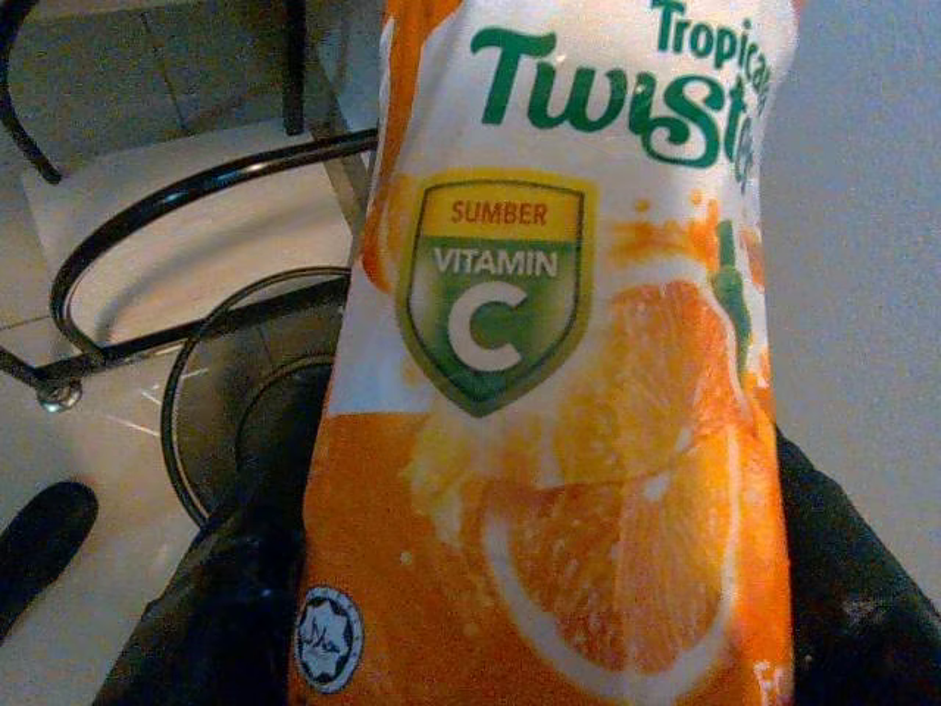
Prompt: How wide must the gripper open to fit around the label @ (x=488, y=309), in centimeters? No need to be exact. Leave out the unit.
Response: 2

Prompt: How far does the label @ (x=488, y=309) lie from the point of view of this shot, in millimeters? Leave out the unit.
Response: 60

